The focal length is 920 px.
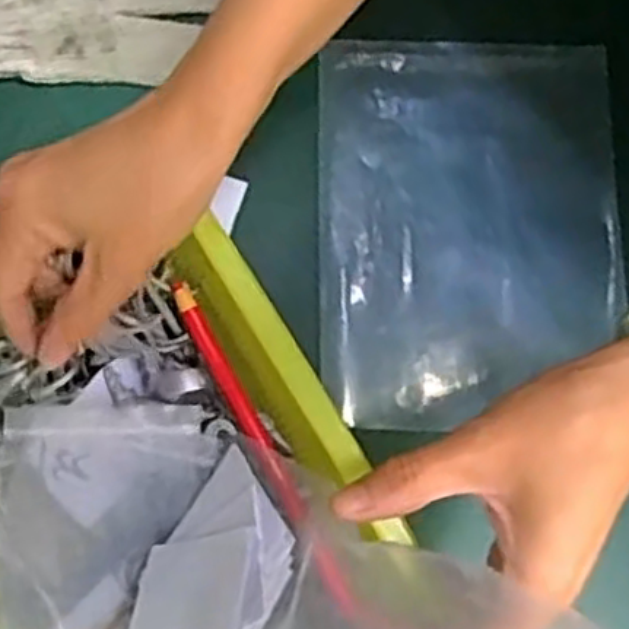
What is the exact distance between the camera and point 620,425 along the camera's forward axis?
0.321 metres

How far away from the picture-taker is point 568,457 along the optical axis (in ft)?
1.040

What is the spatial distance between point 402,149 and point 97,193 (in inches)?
8.10

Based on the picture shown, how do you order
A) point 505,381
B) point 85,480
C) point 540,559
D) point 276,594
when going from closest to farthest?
point 540,559
point 276,594
point 85,480
point 505,381

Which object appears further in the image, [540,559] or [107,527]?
[107,527]

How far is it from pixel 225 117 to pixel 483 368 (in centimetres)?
20.0

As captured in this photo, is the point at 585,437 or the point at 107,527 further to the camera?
the point at 107,527

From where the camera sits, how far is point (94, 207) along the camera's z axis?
0.318 meters

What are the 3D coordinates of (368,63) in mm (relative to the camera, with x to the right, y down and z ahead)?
(28, -131, 478)

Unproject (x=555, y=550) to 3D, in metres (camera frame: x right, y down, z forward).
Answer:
(0.076, 0.075, 0.311)

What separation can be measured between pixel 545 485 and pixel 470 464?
0.94 inches

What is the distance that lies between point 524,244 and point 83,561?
0.258 metres

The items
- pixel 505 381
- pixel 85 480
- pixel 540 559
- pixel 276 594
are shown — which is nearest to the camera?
pixel 540 559

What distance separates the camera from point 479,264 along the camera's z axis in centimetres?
47.0

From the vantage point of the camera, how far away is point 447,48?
0.486m

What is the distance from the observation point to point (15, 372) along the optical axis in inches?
13.93

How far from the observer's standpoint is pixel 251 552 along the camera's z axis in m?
0.349

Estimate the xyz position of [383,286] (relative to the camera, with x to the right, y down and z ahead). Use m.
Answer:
(0.034, -0.014, 0.464)

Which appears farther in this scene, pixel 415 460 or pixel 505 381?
pixel 505 381

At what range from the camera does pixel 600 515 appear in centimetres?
32.0

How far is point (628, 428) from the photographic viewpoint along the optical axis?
12.72 inches

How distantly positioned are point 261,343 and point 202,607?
109mm

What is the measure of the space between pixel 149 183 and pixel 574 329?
236mm
